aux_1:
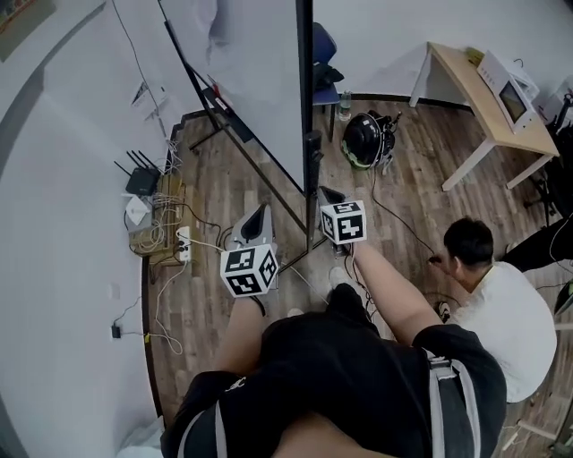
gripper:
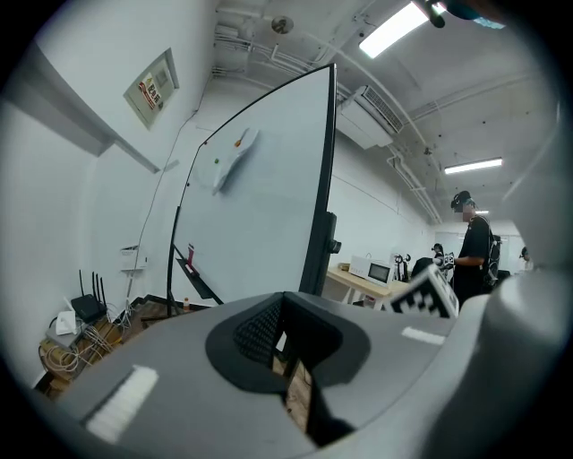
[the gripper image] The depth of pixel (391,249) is 2.85 metres.
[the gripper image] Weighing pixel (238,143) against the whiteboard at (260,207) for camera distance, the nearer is the whiteboard at (260,207).
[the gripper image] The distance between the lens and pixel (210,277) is 0.46 metres.
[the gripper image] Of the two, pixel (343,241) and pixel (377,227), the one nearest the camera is pixel (343,241).
